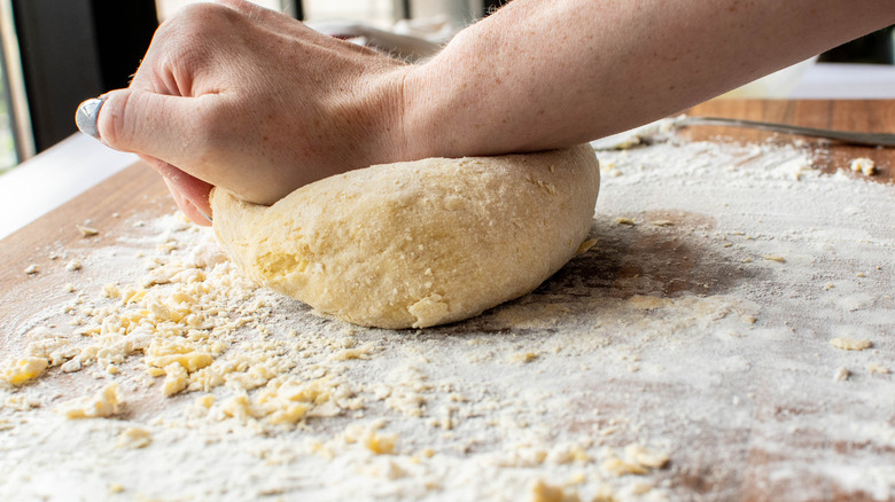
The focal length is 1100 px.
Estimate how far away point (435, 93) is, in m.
0.571
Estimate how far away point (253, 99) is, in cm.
56.4
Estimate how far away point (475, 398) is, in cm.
48.7
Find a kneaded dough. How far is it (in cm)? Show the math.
Pixel: (418, 235)
Edge pixels: (232, 256), (590, 214)
Span in pixels = sqrt((590 - 232)^2 + (256 - 214)^2) = 360 px
Real span ≈ 18.0 cm
Distance = focal length * real span / span in pixels = 1100 * 18.0 / 360 = 55.0 cm
